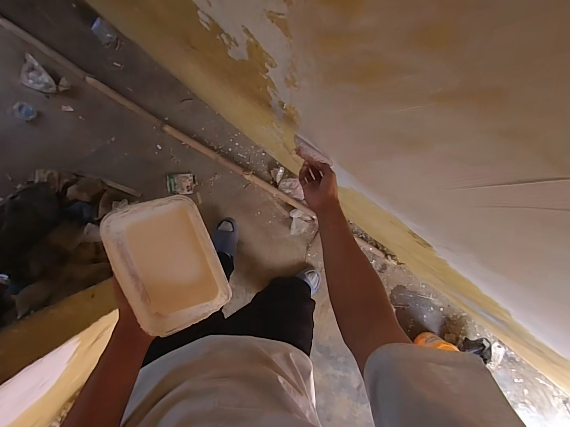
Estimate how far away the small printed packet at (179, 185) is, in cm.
135.9
